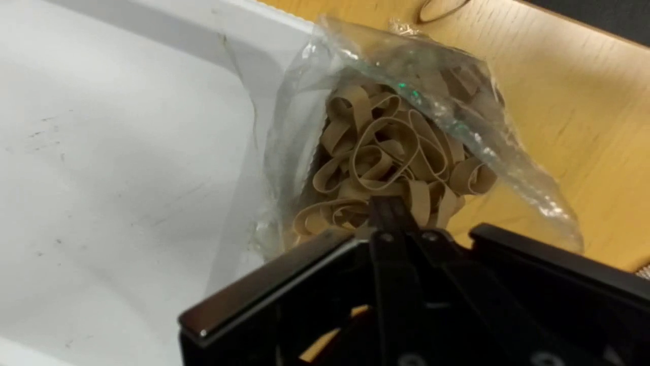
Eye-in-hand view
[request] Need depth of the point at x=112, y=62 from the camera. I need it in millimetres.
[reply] 245 mm
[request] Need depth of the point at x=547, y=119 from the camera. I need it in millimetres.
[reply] 372 mm
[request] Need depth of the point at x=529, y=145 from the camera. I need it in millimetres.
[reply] 379 mm
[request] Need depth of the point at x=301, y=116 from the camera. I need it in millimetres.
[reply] 235 mm
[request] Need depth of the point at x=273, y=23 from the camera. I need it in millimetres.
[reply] 223 mm
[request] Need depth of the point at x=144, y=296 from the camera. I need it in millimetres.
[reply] 289 mm
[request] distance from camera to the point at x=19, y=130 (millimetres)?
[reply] 265 mm
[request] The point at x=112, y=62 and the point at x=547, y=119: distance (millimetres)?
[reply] 383 mm
